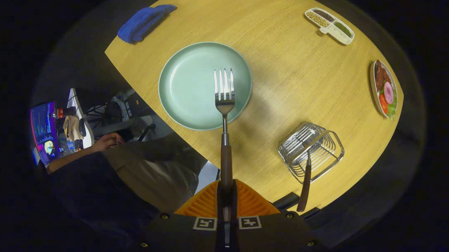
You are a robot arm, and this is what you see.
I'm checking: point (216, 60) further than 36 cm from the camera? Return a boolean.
False

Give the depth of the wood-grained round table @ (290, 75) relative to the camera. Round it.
25 cm

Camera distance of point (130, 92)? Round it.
116 cm

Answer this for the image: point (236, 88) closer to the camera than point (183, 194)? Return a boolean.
True

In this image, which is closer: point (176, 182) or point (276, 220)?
Point (276, 220)

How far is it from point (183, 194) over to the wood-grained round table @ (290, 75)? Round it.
48 cm

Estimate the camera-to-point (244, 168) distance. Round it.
31 cm

